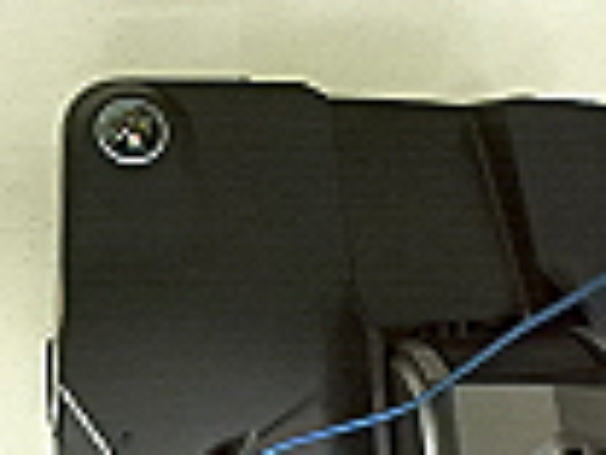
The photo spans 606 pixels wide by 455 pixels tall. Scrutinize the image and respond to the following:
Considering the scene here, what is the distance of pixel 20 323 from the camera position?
0.656 m

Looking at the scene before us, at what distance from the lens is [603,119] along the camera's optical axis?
56.3 cm

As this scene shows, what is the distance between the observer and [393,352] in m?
0.382

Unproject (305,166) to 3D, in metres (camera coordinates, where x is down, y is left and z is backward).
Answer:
(-0.053, -0.003, -0.462)

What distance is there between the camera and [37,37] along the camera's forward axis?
2.351 ft

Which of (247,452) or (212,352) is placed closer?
(247,452)

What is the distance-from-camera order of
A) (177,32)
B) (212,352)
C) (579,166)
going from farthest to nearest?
(177,32), (579,166), (212,352)

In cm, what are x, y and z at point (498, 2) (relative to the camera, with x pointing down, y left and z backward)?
(-39.7, -34.5, -92.1)

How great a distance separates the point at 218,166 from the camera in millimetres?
448

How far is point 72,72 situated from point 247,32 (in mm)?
250

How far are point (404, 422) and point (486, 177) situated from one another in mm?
291

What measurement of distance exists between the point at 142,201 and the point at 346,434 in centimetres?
24.1

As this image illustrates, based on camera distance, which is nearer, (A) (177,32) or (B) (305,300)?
(B) (305,300)

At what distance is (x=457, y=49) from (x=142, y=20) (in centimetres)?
50.4

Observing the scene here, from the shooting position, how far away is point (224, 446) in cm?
11.9

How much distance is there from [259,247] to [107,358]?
5.51 inches

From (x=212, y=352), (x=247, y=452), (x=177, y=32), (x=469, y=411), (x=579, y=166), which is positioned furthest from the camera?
(x=177, y=32)

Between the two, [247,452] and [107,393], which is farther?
[107,393]

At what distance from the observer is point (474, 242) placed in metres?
0.518

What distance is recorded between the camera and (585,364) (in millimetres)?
374

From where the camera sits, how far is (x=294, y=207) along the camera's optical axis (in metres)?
0.450

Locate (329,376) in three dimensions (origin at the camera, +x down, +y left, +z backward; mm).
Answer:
(115, -21, -409)

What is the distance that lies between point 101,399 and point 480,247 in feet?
1.187
